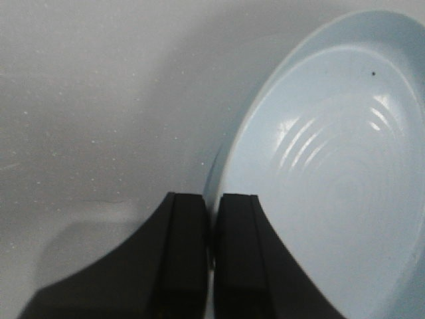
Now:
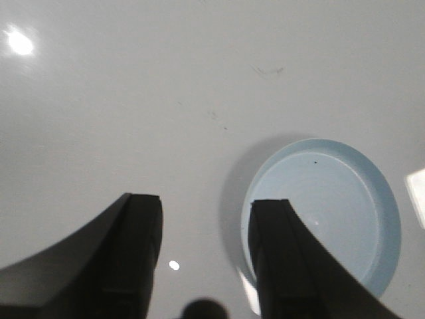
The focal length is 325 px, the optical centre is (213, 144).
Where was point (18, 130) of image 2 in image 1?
out of view
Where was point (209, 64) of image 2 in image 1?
out of view
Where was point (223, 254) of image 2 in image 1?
hidden
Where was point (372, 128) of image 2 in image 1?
out of view
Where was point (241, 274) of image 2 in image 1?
hidden
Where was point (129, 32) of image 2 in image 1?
out of view
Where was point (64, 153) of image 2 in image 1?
out of view
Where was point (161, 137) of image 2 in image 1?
out of view
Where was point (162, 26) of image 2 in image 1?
out of view
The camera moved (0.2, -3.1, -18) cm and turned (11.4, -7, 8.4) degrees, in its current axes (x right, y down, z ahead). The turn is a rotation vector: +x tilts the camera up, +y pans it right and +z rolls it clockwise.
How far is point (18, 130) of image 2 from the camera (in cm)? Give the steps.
In image 1: out of view, so can't triangulate
Depth by eye ≈ 27.3 cm
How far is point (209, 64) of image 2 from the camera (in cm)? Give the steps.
In image 1: out of view, so can't triangulate
Depth by eye ≈ 33.0 cm
